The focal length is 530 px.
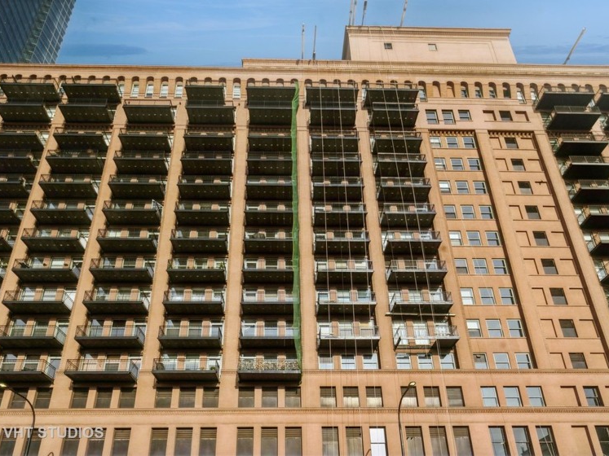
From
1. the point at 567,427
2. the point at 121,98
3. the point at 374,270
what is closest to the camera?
the point at 567,427

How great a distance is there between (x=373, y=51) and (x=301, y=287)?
32.0 meters

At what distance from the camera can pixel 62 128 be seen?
5265 centimetres

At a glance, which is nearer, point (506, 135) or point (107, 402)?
point (107, 402)

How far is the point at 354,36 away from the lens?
61.9m

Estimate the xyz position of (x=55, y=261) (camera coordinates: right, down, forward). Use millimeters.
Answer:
(-21720, 2945, 45364)

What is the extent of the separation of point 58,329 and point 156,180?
1590cm

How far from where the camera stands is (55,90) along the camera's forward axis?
174 ft

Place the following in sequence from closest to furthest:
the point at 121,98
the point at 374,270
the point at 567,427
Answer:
the point at 567,427 → the point at 374,270 → the point at 121,98

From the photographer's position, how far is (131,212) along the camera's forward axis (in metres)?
45.9

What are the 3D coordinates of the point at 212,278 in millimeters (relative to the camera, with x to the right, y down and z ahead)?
(-7654, 4162, 43536)

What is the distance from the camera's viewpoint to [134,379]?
38680 mm

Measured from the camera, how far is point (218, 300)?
41554 mm

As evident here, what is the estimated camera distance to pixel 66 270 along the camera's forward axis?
139 feet

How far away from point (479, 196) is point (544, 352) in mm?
15594

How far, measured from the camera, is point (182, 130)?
53.1m

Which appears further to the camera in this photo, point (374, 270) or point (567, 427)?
point (374, 270)

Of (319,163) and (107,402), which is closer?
(107,402)

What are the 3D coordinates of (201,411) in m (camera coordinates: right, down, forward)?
(-7.41, 13.25, 37.79)

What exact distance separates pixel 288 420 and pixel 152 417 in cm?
970

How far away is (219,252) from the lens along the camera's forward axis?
45.9 m

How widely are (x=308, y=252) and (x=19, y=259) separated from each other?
2465 centimetres

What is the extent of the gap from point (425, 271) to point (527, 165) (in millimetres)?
17920
